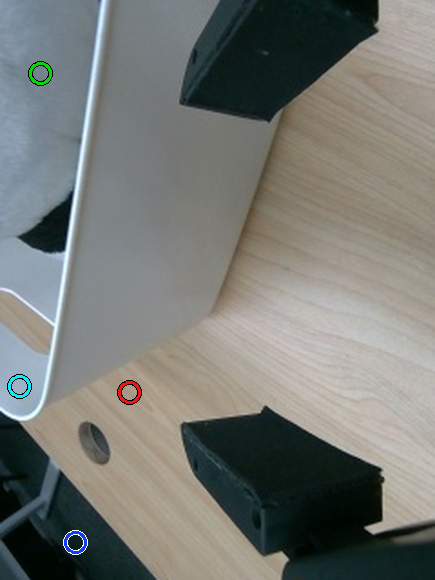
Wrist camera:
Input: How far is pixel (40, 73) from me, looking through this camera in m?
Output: Roughly 0.123 m.
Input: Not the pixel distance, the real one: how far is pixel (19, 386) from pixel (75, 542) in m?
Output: Roughly 2.140 m.
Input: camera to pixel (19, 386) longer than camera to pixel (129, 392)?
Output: No.
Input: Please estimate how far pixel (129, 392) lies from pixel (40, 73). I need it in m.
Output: Roughly 0.294 m.
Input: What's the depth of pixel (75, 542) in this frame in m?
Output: Roughly 1.892 m.
